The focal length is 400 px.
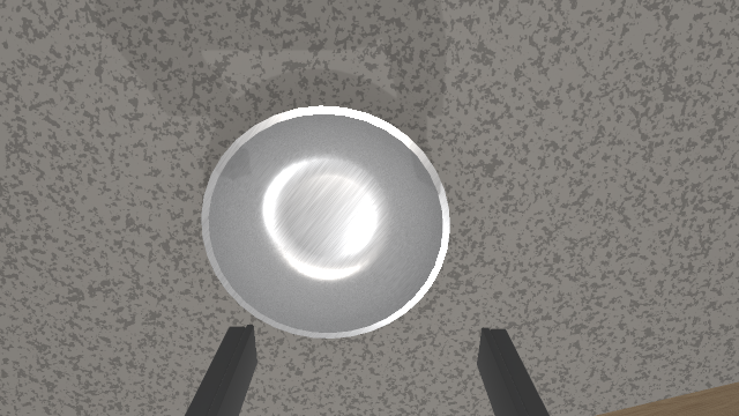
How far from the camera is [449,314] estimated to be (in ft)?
0.71

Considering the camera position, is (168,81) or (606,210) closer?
(168,81)

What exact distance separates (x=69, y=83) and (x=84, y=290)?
0.331 feet

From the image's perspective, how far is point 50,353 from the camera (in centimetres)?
21.4

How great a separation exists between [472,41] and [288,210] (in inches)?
4.41

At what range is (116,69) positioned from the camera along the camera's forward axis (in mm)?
173

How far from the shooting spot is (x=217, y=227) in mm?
175

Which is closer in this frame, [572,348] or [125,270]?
[125,270]

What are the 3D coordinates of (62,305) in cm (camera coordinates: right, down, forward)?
(-15.7, 5.0, 20.6)

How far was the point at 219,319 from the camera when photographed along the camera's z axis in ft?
0.69

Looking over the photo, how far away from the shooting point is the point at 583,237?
0.671 feet

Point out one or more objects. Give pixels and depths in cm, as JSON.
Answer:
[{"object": "bowl", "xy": [326, 222], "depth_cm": 19.3}]

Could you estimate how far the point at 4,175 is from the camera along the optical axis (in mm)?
185

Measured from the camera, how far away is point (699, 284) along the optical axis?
21.5 cm

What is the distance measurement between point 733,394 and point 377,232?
1700 millimetres

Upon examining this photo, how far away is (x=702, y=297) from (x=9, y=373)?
1.233ft

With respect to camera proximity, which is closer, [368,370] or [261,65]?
[261,65]

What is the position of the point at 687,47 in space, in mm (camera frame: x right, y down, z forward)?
(141, -71, 178)
